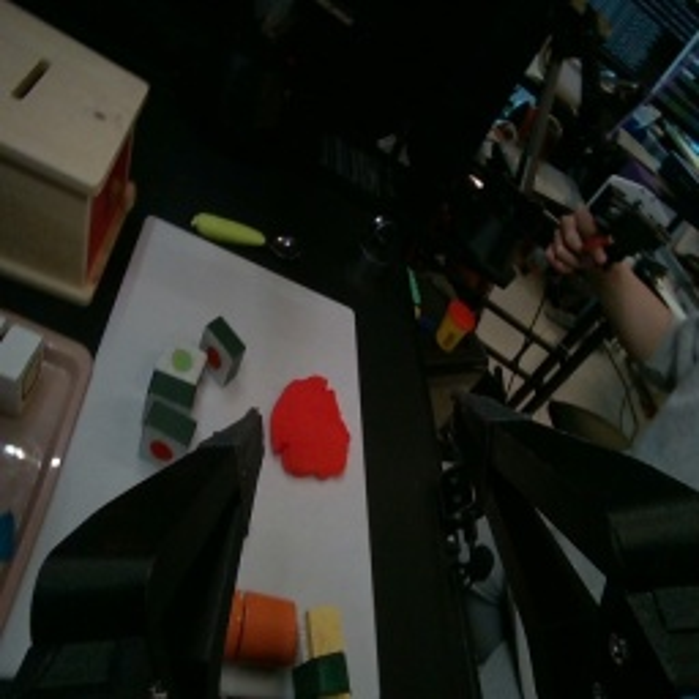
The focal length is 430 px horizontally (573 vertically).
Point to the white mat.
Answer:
(274, 315)

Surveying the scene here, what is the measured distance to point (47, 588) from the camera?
6.9 centimetres

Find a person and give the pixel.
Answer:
(632, 307)

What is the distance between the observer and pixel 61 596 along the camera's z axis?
0.069 meters

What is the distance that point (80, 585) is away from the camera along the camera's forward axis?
69 mm
